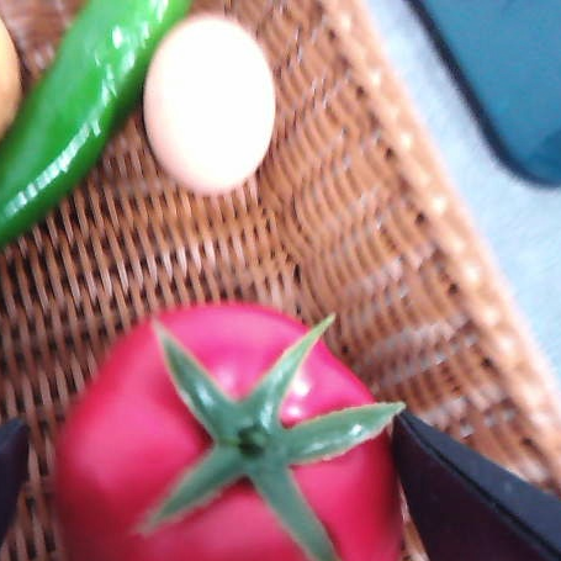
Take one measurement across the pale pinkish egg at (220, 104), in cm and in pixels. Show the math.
True span ≈ 4.4 cm
Endpoints: (143, 104), (275, 104)
Span in pixels = 275 - 143 = 132 px
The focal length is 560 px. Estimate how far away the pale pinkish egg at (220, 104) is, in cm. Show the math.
Distance = focal length * true span / span in pixels = 560 * 4.4 / 132 = 18.7 cm
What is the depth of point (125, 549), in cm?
11.2
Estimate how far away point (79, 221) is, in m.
0.201
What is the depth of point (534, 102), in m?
0.237
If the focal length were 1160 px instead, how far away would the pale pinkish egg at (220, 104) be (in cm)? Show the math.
Distance = focal length * true span / span in pixels = 1160 * 4.4 / 132 = 38.7 cm
